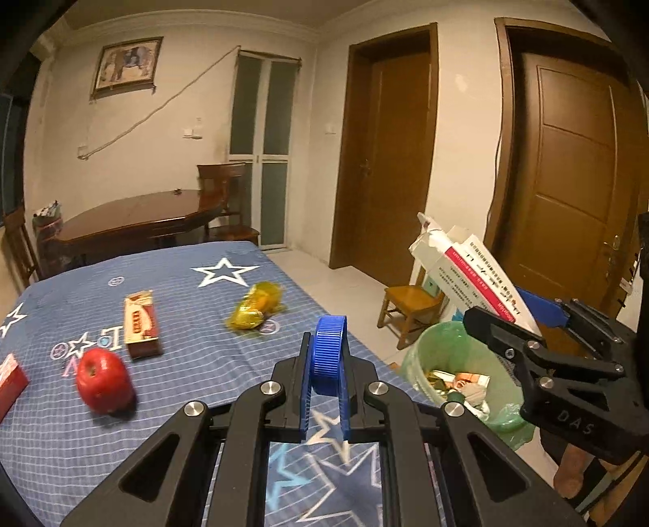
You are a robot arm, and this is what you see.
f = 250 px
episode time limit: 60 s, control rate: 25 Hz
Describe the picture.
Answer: A wide-angle view of a room shows gripper arms, one set holding a white and red carton over a green-lined bin, beside a table with a blue star-patterned cloth.
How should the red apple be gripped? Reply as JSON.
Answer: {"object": "red apple", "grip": "close the jaws gently around its sides", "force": "light, to avoid bruising"}
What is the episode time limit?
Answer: 60 s
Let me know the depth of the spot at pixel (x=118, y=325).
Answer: I'd estimate 312 mm.
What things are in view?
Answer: There are two tables, a red apple, small boxes, a yellow package, a lined trash bin, wooden chairs, doors, a framed picture and gripper arms.
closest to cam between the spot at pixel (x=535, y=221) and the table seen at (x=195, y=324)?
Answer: the table seen at (x=195, y=324)
